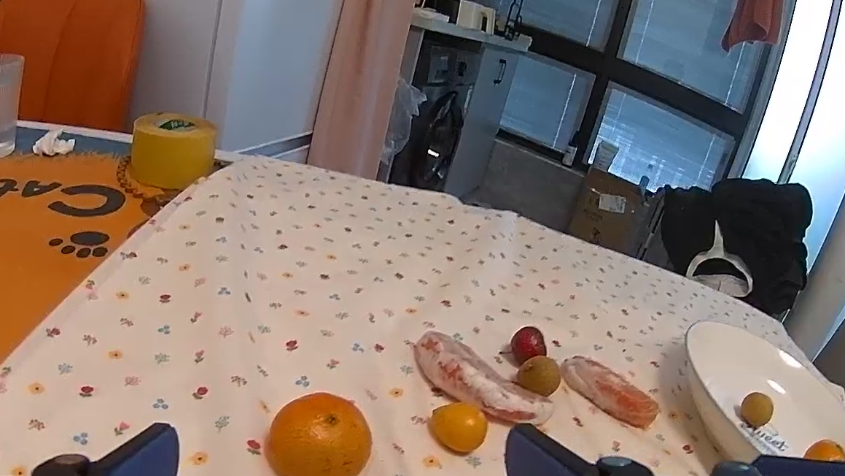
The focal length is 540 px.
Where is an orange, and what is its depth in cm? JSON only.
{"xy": [319, 437], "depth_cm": 21.2}
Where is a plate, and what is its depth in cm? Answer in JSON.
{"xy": [733, 365], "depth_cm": 37.1}
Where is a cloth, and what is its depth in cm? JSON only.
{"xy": [278, 282], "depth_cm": 36.1}
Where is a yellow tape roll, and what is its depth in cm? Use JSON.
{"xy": [173, 147], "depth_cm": 44.7}
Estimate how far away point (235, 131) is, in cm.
99.6
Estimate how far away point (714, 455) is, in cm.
29.4
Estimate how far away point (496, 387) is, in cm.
28.2
